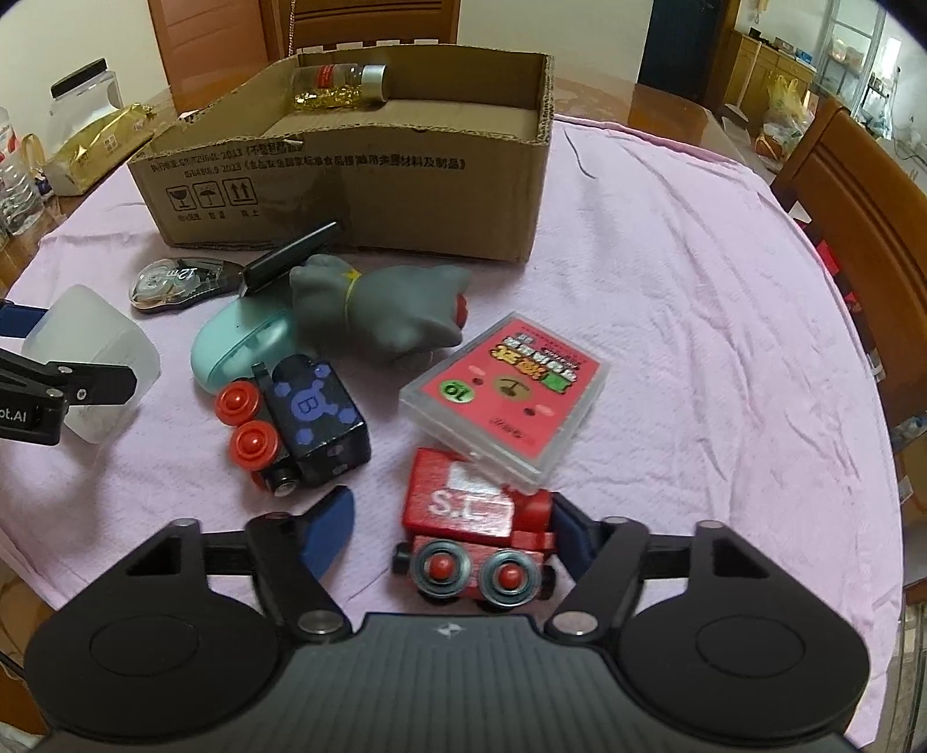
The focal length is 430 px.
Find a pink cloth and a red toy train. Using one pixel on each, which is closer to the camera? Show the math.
Pink cloth: pixel (738, 409), depth: about 17.9 cm
Red toy train: pixel (481, 540), depth: about 12.7 cm
Depths: 12.7 < 17.9
Closer: red toy train
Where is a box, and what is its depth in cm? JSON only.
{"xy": [442, 168], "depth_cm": 17.7}
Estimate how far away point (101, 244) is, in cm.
25.4
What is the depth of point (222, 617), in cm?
5.7
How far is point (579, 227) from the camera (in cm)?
24.8
